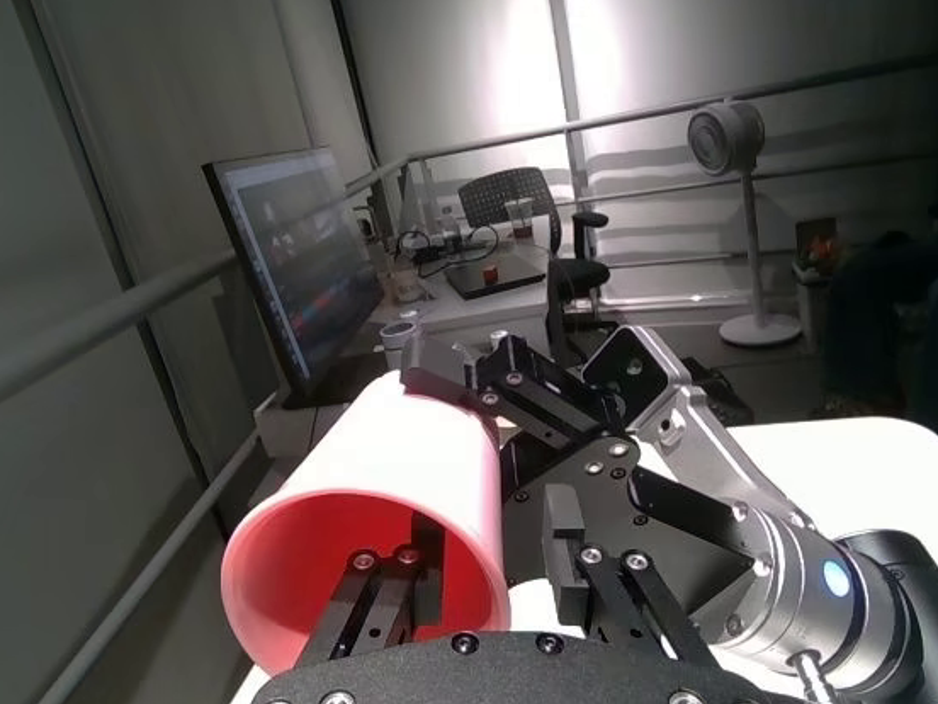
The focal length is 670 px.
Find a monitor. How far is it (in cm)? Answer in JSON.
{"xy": [282, 203], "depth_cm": 113.2}
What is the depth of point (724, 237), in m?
3.07
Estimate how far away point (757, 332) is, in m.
2.91
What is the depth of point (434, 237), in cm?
231.5
